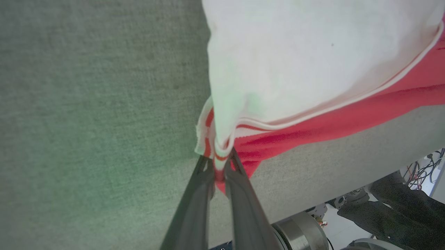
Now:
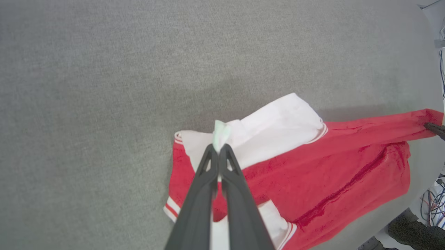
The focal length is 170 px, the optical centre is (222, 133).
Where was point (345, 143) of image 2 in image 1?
out of view
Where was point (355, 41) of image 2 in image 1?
out of view
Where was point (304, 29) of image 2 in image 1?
out of view
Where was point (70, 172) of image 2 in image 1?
out of view
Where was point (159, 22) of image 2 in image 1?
out of view
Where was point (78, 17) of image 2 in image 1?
out of view
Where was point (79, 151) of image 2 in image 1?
out of view
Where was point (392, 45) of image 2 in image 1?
out of view
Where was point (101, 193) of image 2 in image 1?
out of view
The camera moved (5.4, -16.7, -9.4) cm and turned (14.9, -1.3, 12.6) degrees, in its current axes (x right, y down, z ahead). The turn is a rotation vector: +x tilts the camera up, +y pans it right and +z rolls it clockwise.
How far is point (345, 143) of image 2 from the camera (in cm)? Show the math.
Same point in image 1: out of view, so can't triangulate
Depth by eye ~ 24.3 cm
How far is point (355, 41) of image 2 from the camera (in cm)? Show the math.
Same point in image 1: out of view, so can't triangulate
Depth by eye ~ 32.2 cm
